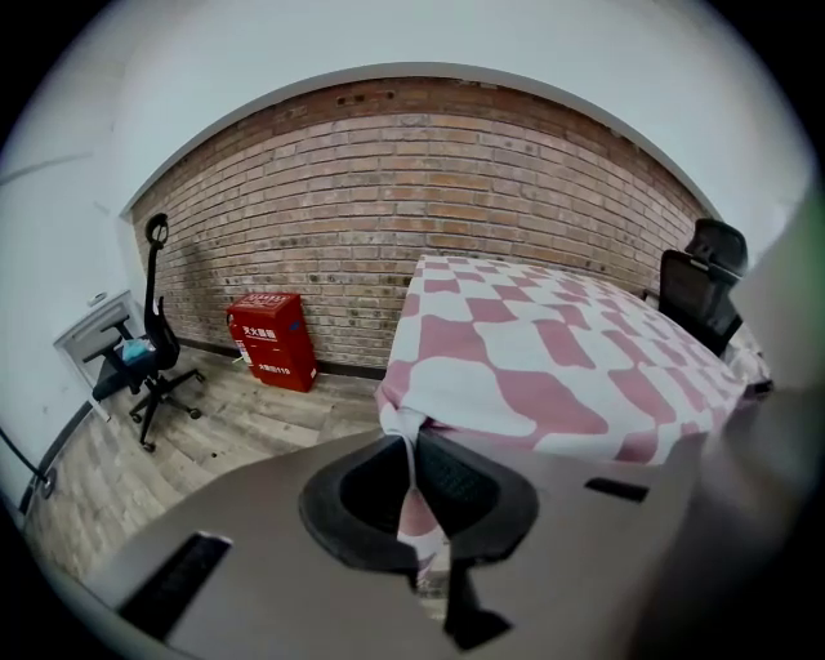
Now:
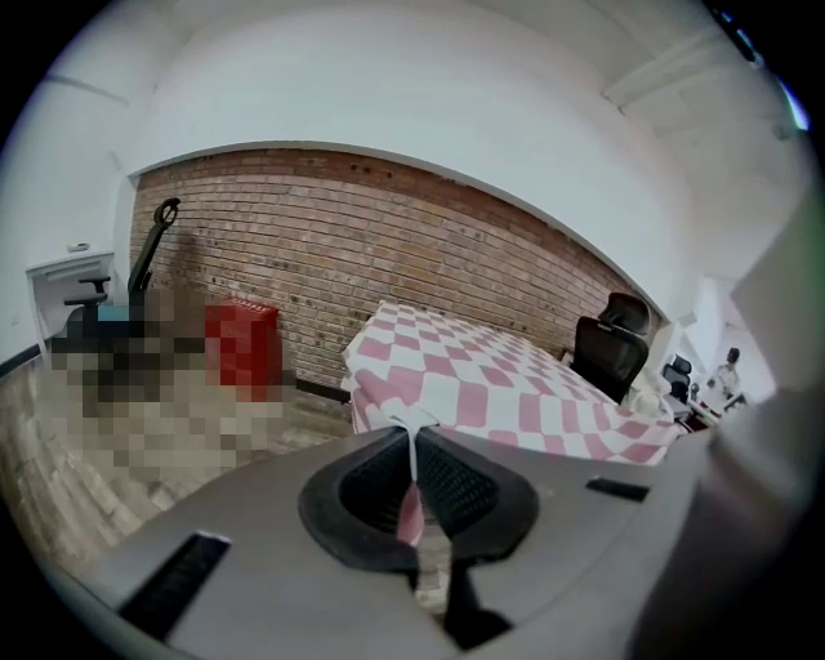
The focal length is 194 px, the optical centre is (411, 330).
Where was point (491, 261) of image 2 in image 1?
[554, 181]
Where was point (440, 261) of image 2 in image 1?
[486, 188]
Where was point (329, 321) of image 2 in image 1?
[359, 295]
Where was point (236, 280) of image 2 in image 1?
[248, 274]
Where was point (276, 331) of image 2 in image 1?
[304, 319]
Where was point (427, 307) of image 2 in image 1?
[479, 254]
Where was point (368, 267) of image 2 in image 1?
[391, 216]
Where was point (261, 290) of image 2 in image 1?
[276, 278]
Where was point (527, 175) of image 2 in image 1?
[573, 68]
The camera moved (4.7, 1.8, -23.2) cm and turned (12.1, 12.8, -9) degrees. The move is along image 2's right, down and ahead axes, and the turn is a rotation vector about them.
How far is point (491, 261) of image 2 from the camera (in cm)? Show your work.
Same point in image 1: (554, 181)
Lens distortion: too large to triangulate
Depth by eye ≈ 103.9 cm
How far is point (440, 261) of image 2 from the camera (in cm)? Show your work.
Same point in image 1: (486, 188)
Lens distortion: too large to triangulate
Depth by eye ≈ 102.7 cm
